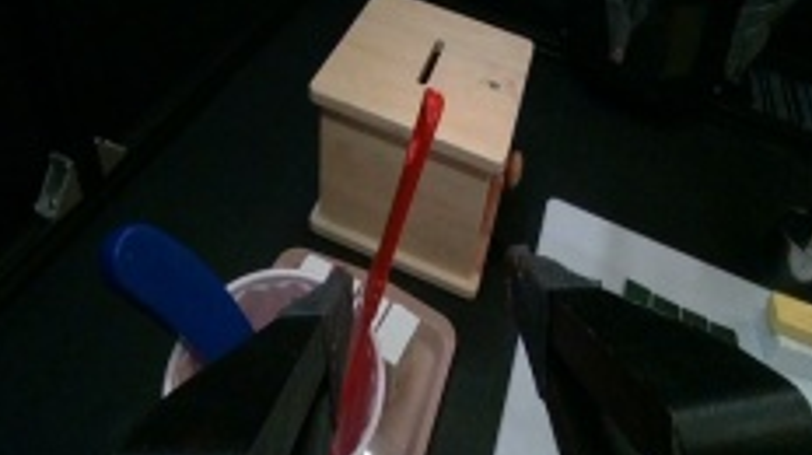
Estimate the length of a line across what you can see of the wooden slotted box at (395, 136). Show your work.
Actual size: about 14.5 cm
Edges: (319, 118), (506, 162)
Apparent size = sqrt((506 - 319)^2 + (162 - 118)^2) = 192 px
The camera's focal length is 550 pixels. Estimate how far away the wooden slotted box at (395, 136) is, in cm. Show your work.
Distance = focal length * actual size / apparent size = 550 * 14.5 / 192 = 41.5 cm
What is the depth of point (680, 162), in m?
0.579
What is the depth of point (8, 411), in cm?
33.4
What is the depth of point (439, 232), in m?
0.423
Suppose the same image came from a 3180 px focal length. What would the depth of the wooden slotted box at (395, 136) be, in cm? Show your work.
Distance = focal length * actual size / apparent size = 3180 * 14.5 / 192 = 240.2 cm
